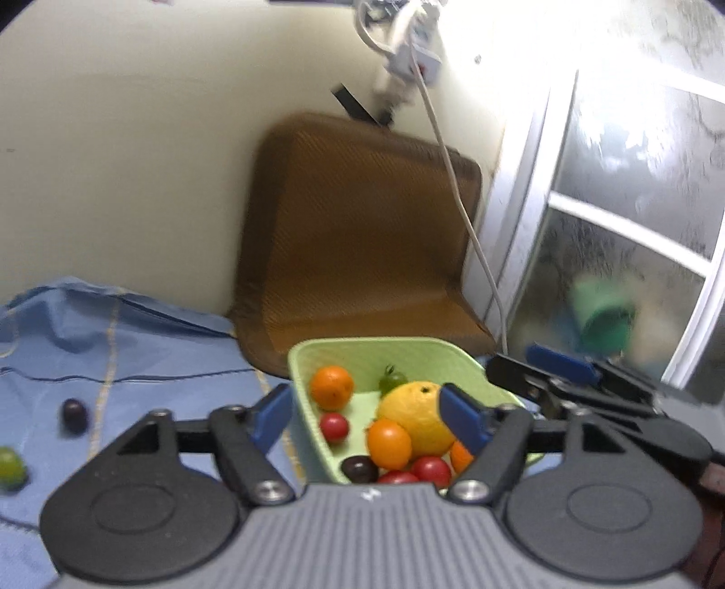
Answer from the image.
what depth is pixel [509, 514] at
Roughly 5.0 cm
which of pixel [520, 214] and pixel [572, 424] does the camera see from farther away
Pixel [520, 214]
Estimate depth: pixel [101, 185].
Roughly 26.1 cm
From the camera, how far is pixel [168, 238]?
Roughly 33.4 cm
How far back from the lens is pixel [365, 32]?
Roughly 27.7 cm
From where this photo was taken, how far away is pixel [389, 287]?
Roughly 51.2 cm
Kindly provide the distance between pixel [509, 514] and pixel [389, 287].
Roughly 46.8 cm
